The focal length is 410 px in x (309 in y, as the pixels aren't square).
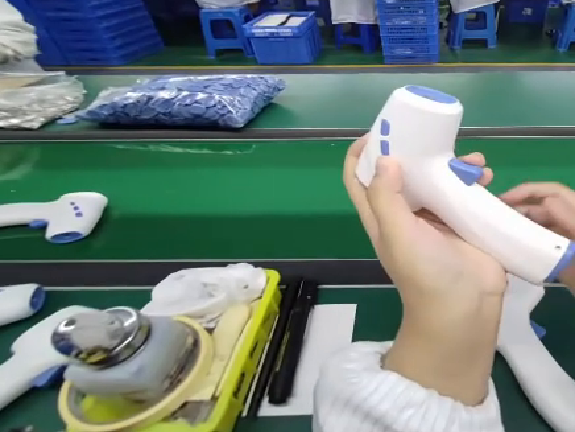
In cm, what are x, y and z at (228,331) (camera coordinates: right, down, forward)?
(-3.9, 11.7, 41.1)

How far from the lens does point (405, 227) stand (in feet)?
0.670

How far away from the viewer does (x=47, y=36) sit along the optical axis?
3.872 m

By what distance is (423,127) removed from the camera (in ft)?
0.642

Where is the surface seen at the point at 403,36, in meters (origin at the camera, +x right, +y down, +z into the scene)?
(0.791, -1.754, 2.717)

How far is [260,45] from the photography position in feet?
11.244

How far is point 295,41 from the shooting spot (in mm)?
3112

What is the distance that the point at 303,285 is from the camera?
1.550 feet

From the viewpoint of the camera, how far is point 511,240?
198 mm

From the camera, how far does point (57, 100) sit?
1098mm

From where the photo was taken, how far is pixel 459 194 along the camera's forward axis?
0.207m

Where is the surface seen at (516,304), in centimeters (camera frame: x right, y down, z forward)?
(20.3, 11.1, 36.8)
